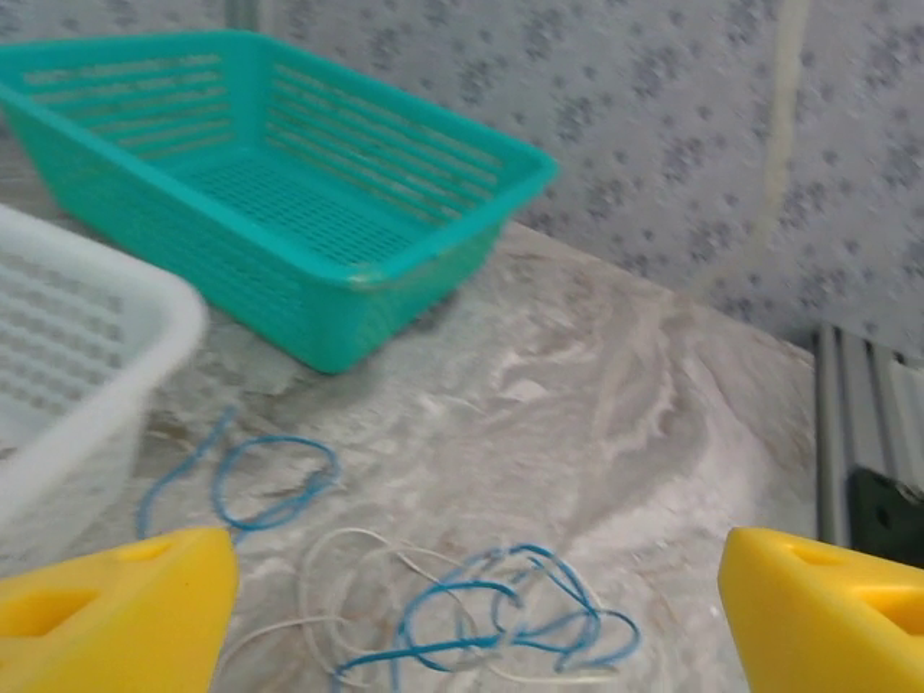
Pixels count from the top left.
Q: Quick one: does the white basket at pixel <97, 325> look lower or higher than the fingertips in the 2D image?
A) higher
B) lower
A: A)
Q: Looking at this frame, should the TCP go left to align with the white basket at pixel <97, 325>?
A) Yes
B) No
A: A)
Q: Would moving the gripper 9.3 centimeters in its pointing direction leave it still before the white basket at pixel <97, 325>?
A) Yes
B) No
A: A)
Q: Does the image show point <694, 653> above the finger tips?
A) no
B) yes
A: A)
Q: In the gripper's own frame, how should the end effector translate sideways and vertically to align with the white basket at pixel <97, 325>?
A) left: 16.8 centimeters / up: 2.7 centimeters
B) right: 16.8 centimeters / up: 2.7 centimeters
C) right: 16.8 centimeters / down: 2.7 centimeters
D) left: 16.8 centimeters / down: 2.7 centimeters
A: D)
